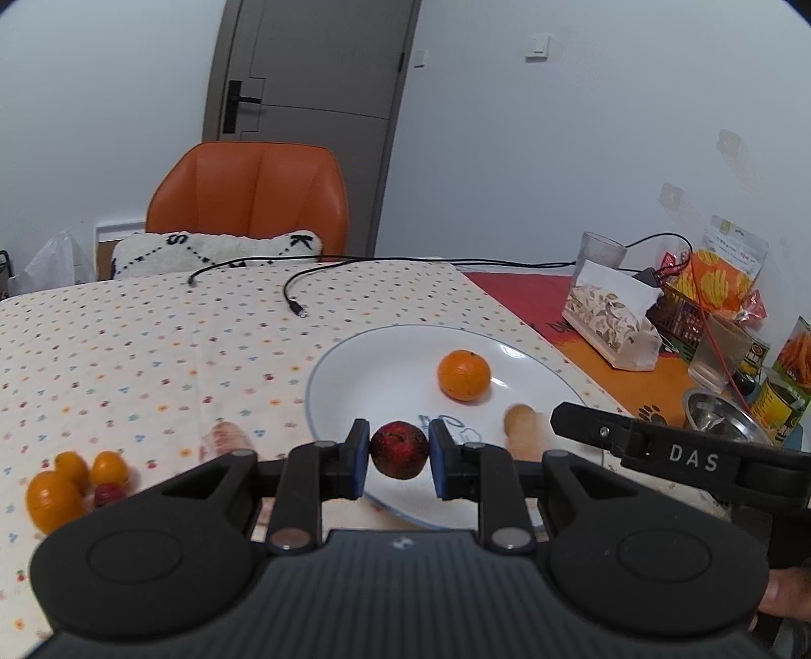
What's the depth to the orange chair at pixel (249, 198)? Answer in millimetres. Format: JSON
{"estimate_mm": 789}

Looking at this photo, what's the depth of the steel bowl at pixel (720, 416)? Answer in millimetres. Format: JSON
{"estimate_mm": 289}

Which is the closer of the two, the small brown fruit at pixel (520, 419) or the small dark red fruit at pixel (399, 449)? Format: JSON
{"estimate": "small dark red fruit"}

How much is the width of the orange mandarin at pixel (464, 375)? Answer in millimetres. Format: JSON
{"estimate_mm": 44}

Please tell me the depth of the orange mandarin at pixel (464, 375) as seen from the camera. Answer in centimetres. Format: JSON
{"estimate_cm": 28.8}

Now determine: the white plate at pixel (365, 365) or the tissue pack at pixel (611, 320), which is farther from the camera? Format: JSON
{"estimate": "tissue pack"}

